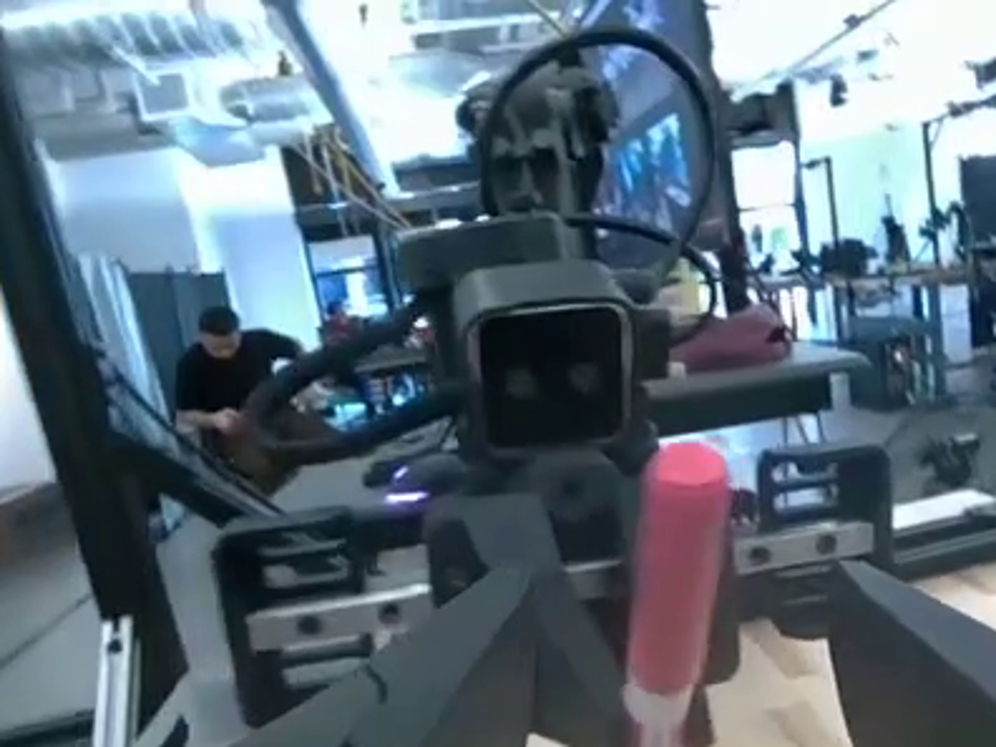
Vertically, in the tool's frame, how far is it from the tool tip's line to the red-pink marker? Roughly is fine.
7 millimeters up.
Sideways move to line up with the red-pink marker, please. Roughly is fine.
1 millimeter to the left.
